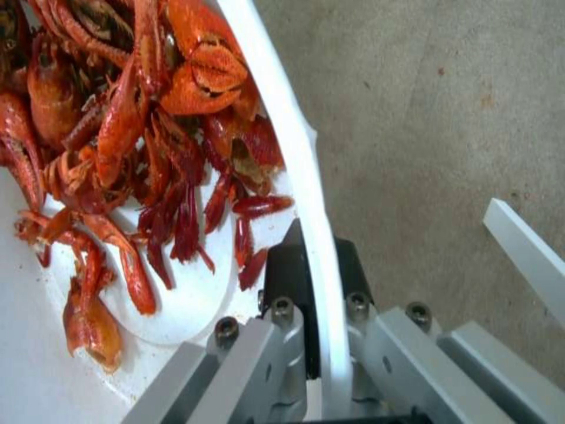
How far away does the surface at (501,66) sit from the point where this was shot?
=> It's about 59.9 centimeters away.
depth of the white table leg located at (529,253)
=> Somewhere near 49.2 centimeters.
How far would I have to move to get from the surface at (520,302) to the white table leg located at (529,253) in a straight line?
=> Estimated: 28.0 centimeters.
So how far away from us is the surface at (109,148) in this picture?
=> About 15.0 centimeters.
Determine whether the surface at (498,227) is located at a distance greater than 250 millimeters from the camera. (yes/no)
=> Yes.
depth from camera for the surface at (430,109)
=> 64.0 centimeters, roughly.
